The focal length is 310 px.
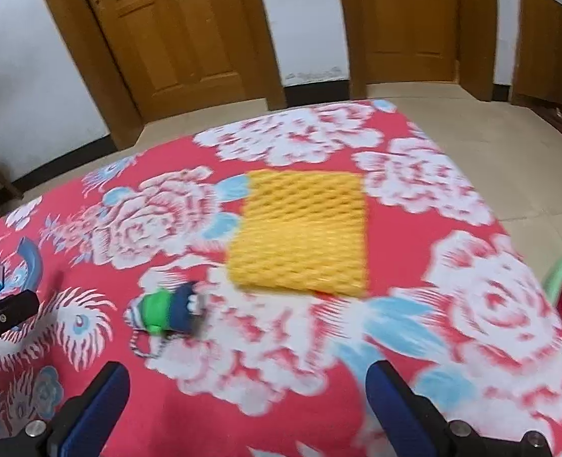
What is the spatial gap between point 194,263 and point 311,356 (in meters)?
0.097

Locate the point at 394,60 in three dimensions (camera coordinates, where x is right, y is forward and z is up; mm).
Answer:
(720, 1643, 1067)

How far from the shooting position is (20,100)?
1207 mm

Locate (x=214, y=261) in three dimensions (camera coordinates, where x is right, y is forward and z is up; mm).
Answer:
(-42, 192, -21)

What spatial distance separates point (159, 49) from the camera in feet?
4.813

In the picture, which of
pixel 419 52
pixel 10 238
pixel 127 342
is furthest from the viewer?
pixel 419 52

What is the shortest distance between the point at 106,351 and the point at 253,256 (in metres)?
0.108

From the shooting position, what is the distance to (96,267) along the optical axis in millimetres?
207

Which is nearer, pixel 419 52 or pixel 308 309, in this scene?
pixel 308 309

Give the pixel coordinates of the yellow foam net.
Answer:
(296,231)

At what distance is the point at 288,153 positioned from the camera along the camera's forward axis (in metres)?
0.266

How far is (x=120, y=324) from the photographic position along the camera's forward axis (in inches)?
6.60

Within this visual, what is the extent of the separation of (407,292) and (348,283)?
35mm

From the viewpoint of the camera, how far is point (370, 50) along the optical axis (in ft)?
5.190

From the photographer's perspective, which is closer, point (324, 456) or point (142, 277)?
point (324, 456)

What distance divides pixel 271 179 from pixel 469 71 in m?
2.145

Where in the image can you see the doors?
(165,3)

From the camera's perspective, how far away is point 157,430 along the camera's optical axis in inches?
4.72

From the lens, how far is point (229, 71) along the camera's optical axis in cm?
160.3
